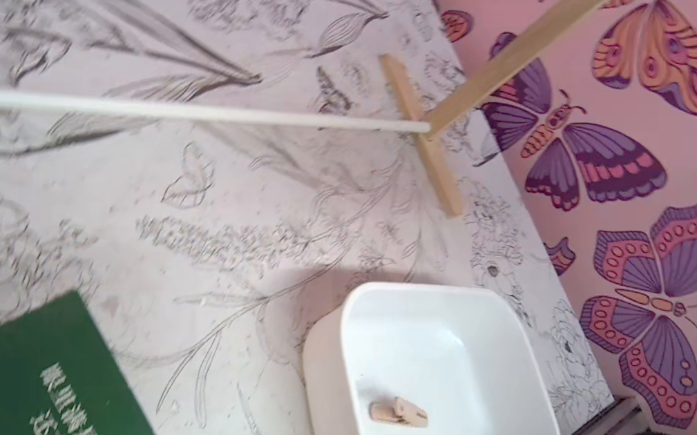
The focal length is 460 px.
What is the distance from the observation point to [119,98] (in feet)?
1.16

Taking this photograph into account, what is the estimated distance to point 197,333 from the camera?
313 millimetres

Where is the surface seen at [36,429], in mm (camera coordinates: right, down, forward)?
(-170, 108, 220)

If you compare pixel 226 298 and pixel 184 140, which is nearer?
pixel 226 298

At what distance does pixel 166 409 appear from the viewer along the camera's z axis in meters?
0.28

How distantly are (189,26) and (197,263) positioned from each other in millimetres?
233

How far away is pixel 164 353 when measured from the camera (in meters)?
0.29

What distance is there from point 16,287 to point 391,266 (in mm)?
346

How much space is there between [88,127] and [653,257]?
0.73 m

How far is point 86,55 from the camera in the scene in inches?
13.69

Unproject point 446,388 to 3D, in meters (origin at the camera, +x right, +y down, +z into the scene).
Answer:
(0.091, 0.158, 0.469)

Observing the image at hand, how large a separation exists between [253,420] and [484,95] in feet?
1.40

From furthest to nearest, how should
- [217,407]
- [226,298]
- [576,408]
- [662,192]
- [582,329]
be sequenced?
[582,329]
[662,192]
[576,408]
[226,298]
[217,407]

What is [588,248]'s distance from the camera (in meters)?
0.77

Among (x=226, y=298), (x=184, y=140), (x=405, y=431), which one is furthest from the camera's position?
(x=405, y=431)

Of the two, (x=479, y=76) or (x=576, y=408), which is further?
(x=576, y=408)

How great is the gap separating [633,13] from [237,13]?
22.04 inches

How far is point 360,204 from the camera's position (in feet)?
1.67

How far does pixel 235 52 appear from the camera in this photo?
47.4 cm

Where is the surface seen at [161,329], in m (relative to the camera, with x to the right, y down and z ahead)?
(-0.129, 0.071, 0.296)

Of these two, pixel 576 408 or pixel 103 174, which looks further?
pixel 576 408

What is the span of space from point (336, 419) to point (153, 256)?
168 mm

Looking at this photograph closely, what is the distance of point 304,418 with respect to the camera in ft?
1.13
